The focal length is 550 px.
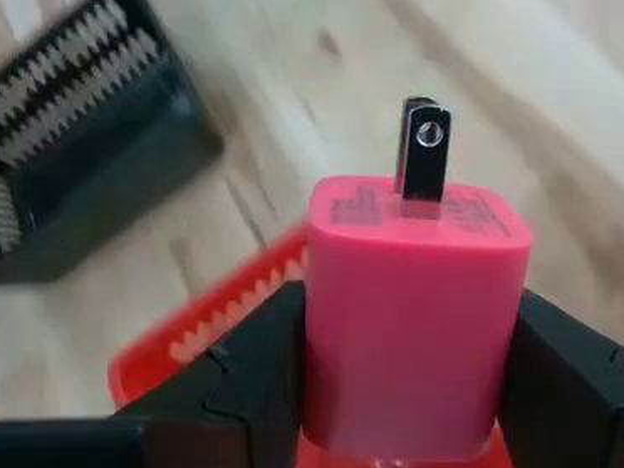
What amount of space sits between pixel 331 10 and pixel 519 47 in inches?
4.08

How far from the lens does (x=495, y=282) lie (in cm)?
8.1

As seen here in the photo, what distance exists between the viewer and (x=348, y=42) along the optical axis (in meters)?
0.282

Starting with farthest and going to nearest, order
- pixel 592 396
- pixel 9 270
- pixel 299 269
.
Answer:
pixel 9 270
pixel 299 269
pixel 592 396

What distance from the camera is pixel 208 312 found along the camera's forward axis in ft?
0.673

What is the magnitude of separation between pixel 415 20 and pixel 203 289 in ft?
0.560

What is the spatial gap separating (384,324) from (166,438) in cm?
4.8

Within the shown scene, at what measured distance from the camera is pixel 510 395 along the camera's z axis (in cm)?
9.4

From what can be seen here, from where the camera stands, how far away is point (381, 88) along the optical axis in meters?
0.266

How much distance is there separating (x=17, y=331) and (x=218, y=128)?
158mm

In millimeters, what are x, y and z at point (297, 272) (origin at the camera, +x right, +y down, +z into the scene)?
(-5, 14, 208)

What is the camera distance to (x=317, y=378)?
89 mm

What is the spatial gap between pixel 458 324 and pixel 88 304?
0.259 metres

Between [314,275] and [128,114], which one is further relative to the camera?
[128,114]

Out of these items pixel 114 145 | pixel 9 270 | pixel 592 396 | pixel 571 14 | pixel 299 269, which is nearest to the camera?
pixel 592 396

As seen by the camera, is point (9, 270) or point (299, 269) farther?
point (9, 270)

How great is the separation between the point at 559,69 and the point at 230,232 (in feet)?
0.567

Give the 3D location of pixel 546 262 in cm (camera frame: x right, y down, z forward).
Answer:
(9.5, 1.2, 21.4)

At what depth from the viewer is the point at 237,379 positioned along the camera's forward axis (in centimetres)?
6.8

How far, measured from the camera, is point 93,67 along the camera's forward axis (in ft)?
1.037

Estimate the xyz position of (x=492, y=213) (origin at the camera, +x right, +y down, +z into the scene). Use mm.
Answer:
(31, -3, 91)

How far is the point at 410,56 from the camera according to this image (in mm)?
266

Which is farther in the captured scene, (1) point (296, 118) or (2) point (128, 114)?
(2) point (128, 114)
